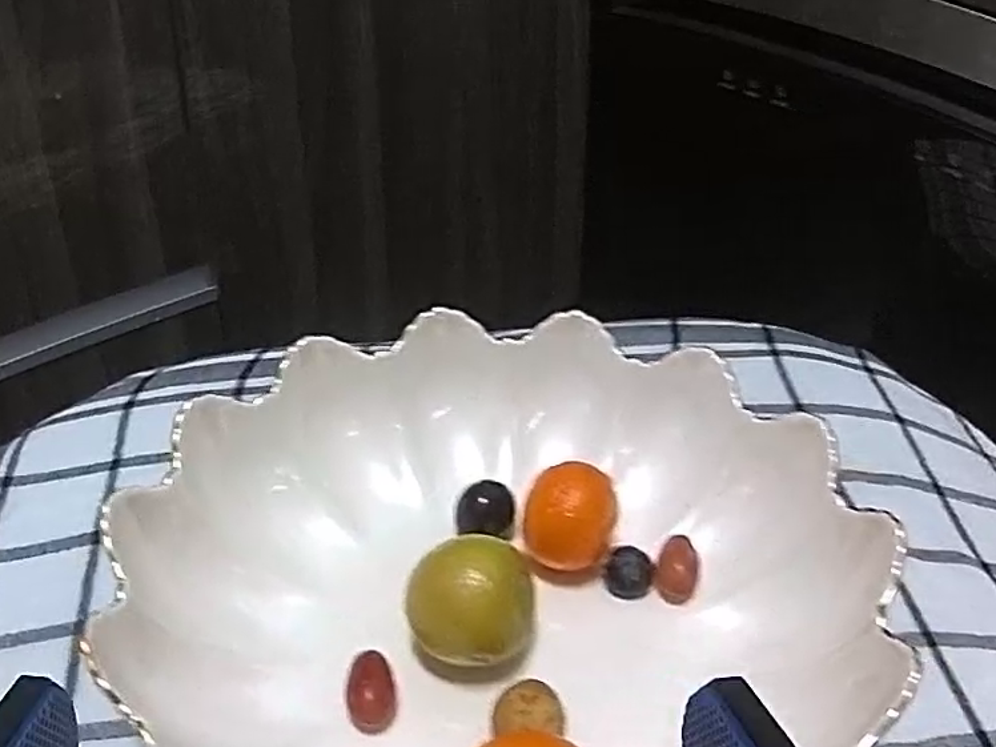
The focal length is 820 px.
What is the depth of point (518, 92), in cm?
76.7
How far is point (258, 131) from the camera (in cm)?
65.6
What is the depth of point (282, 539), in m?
0.34
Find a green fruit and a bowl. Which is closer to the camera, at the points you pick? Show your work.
Green fruit: at (466, 598), depth ≈ 27.7 cm
Bowl: at (296, 507), depth ≈ 35.1 cm
Depths: 27.7 < 35.1
Answer: green fruit
